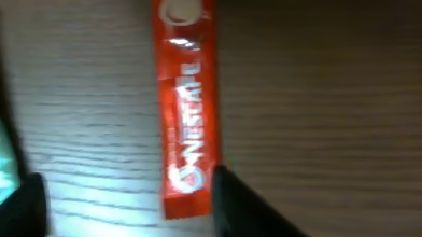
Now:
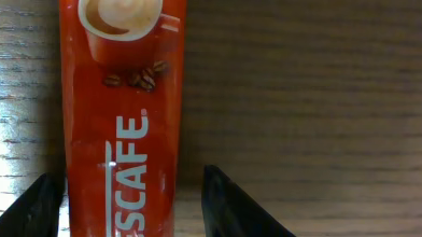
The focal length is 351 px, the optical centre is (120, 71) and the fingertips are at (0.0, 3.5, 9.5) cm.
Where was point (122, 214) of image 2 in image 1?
[189, 115]
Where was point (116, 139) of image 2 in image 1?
[183, 75]
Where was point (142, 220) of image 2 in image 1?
[201, 120]
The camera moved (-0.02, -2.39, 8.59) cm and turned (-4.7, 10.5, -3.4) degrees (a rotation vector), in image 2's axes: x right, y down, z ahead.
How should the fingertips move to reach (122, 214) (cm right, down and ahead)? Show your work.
Match in image 1: (189, 115)
Lens distortion: small
With the camera's turn undone = (189, 115) rotated by (4.7, -10.5, 3.4) degrees = (122, 87)
Shift in y = 87 - 214 = -127 px
Pixels from centre = 87 - 71 = 16 px
Depth = (focal length · move down - pixels from centre · move ahead) / shift = (351 · (-2.39) - 16 · 8.59) / (-127) = (-838.89 - 137.44) / (-127) = -976.33 / (-127) = 7.7 cm
Right of the camera = (x - centre x) · depth / focal length = (122 - 120) · 7.7 / 351 = 0.0 cm
Down from the camera = (y - centre y) · depth / focal length = (214 - 71) · 7.7 / 351 = 3.1 cm
From the fingertips = (right, down, depth) - fingertips = (0.0, 3.1, 7.7) - (0.0, 3.5, 9.5) = (0.0, -0.4, -1.8) cm
Between the fingers? maybe
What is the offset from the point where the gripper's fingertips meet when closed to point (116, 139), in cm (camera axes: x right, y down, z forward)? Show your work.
Match in image 1: (183, 75)
Lens distortion: small
With the camera's turn undone = (183, 75) rotated by (4.7, -10.5, 3.4) degrees = (119, 48)
Shift in y = 48 - 139 = -91 px
Pixels from centre = 48 - 71 = -23 px
Depth = (focal length · move down - pixels from centre · move ahead) / shift = (351 · (-2.39) - (-23) · 8.59) / (-91) = (-838.89 - (-197.57)) / (-91) = -641.32 / (-91) = 7.0 cm
Right of the camera = (x - centre x) · depth / focal length = (116 - 120) · 7.0 / 351 = -0.1 cm
Down from the camera = (y - centre y) · depth / focal length = (139 - 71) · 7.0 / 351 = 1.4 cm
From the fingertips = (right, down, depth) - fingertips = (-0.1, 1.4, 7.0) - (0.0, 3.5, 9.5) = (-0.1, -2.1, -2.5) cm
Between the fingers? no
